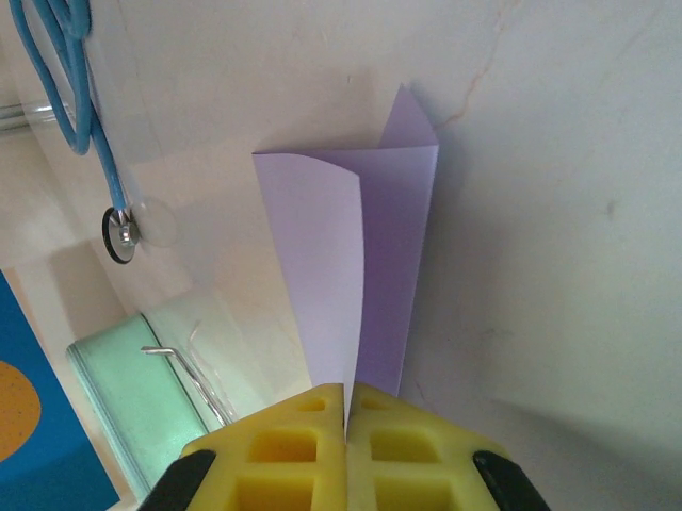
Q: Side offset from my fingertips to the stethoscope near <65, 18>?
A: 15.9 centimeters to the left
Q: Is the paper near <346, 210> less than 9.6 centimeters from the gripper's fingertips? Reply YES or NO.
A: YES
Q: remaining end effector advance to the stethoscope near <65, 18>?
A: 20.1 centimeters
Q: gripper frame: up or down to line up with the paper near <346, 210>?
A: up
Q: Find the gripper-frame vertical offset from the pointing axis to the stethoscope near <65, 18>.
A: 8.7 centimeters up
